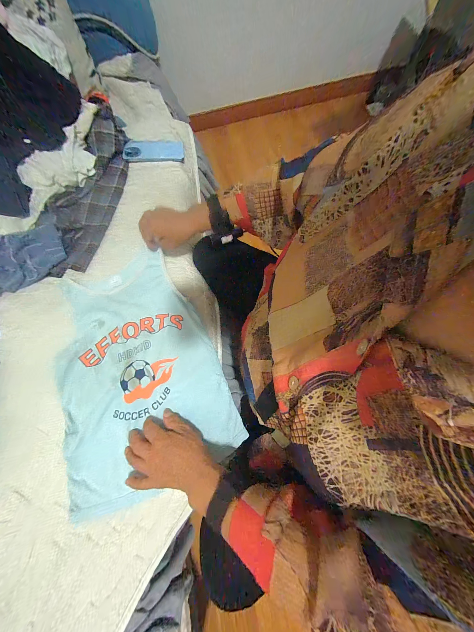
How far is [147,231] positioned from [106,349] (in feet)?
0.832

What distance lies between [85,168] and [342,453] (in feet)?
2.582

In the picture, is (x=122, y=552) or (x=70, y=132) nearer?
(x=122, y=552)

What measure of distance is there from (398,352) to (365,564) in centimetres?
18.5

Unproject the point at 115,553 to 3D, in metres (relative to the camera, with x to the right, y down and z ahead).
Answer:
(-0.200, 0.391, 0.337)

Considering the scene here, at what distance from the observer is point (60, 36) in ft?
1.823

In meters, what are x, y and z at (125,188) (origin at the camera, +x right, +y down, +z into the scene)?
(-0.298, -0.340, 0.549)

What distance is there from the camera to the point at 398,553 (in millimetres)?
145

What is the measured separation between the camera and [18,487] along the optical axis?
0.349m

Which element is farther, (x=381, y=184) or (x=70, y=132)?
(x=70, y=132)

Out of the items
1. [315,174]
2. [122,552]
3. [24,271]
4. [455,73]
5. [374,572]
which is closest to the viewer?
[455,73]

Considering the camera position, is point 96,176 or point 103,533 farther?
point 96,176

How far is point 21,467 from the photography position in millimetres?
357

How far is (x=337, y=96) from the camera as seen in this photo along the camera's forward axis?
1.802ft

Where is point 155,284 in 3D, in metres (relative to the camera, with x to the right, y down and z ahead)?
(-0.184, -0.070, 0.464)

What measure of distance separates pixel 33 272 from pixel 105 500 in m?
0.489

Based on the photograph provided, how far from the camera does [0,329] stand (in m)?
0.436

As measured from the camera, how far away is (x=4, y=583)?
1.061 ft

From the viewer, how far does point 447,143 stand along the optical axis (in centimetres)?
14.6

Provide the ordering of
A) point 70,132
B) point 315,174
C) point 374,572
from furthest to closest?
point 70,132
point 315,174
point 374,572

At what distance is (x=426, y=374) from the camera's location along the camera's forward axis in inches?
4.80

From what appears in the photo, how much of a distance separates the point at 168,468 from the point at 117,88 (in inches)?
41.16

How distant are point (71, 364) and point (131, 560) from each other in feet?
1.141
